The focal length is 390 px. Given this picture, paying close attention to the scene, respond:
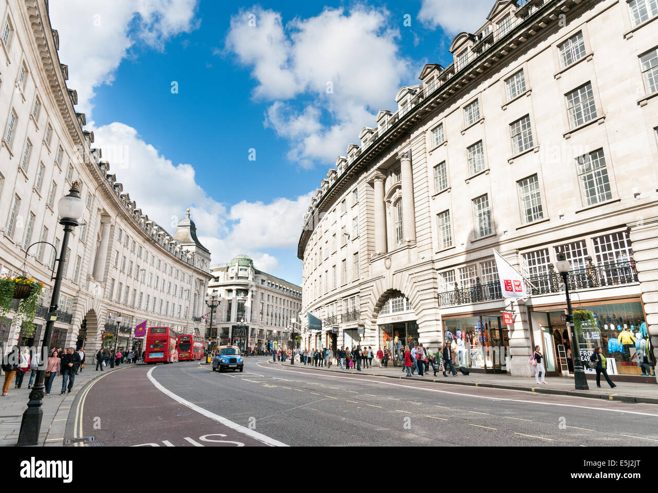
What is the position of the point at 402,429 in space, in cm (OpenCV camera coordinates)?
(145, 362, 763)

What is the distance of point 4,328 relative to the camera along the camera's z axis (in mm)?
22241

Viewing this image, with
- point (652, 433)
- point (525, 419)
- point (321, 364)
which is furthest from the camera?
point (321, 364)

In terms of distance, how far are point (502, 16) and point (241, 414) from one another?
28598mm

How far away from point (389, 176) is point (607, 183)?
65.6ft

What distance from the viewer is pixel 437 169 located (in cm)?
2964

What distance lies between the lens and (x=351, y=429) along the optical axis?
7.61m

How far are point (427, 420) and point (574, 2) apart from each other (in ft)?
77.7

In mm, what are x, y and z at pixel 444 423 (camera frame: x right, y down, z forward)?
(2493, 3813, 8327)

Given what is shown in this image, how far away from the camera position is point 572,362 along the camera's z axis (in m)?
20.1

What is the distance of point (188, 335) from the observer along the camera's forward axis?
5301cm

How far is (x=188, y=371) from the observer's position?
28.9 metres

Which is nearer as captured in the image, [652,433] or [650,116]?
[652,433]

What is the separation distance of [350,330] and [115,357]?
2488cm

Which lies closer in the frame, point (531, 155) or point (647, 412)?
point (647, 412)

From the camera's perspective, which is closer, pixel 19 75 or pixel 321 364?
pixel 19 75

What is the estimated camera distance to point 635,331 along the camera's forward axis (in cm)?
1694

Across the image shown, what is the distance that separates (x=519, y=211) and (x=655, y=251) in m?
7.03

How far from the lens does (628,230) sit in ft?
57.1

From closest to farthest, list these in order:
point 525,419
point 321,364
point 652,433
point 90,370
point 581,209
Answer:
point 652,433, point 525,419, point 581,209, point 90,370, point 321,364

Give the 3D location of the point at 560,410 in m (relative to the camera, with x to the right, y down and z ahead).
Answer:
(6.08, 4.32, 10.17)

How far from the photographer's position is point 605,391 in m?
14.2

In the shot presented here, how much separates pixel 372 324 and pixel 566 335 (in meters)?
16.4
